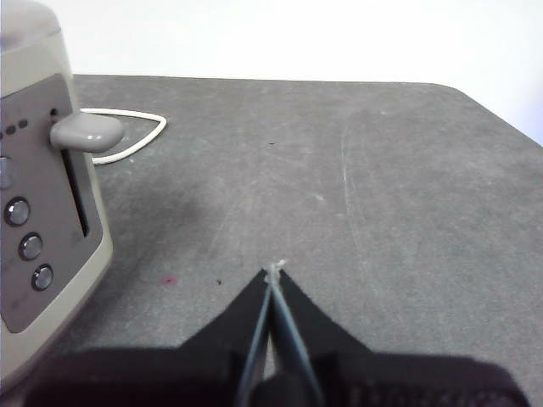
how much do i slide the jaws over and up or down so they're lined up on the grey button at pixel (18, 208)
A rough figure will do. left: 12 cm, up: 1 cm
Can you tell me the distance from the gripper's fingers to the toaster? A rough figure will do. about 14 cm
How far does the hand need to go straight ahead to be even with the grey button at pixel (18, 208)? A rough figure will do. about 5 cm
